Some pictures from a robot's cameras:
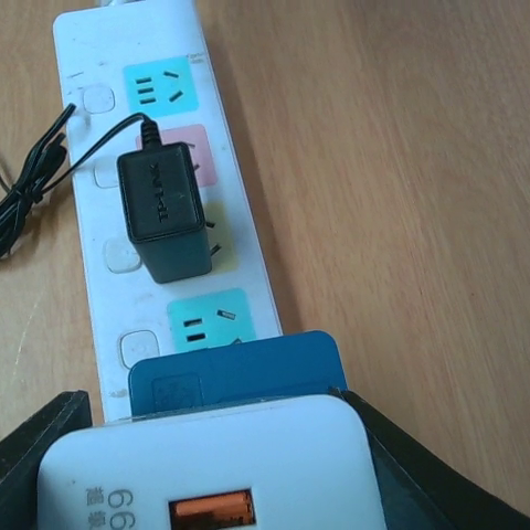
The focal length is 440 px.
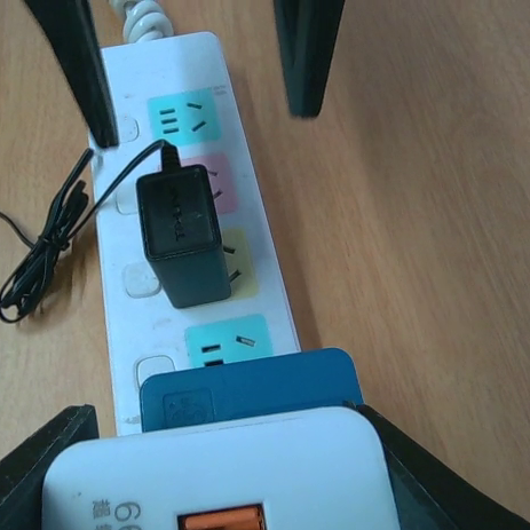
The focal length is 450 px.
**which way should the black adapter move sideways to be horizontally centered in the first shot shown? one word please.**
right

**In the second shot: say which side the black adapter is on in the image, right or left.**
left

